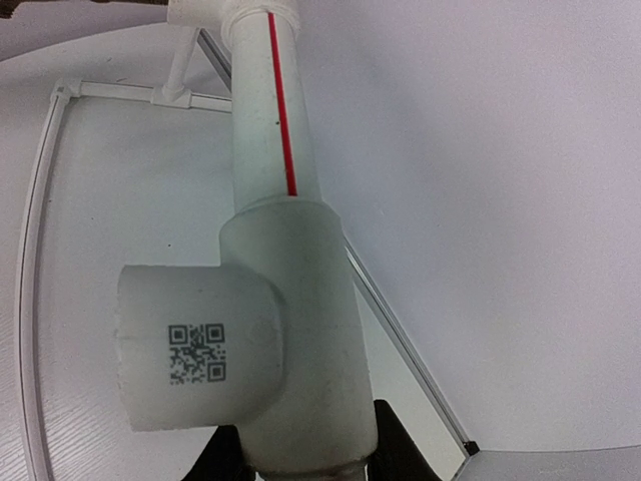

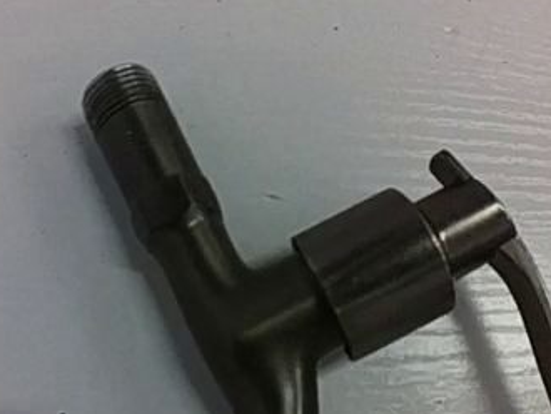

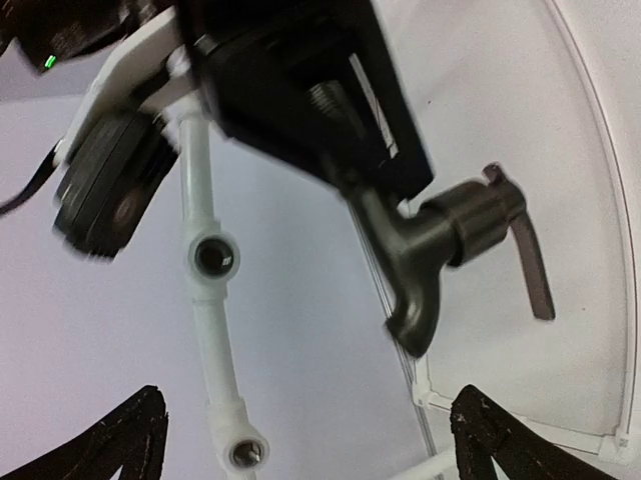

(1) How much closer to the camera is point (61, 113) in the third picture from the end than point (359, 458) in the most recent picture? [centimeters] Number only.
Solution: 12.8
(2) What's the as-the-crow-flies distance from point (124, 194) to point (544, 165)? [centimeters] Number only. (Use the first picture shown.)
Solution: 55.1
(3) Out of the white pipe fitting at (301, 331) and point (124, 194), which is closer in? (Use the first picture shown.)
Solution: white pipe fitting at (301, 331)
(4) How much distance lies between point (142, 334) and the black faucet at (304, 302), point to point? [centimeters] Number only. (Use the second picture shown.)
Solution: 4.2
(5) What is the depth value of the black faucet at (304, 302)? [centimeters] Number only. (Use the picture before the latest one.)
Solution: 11.2
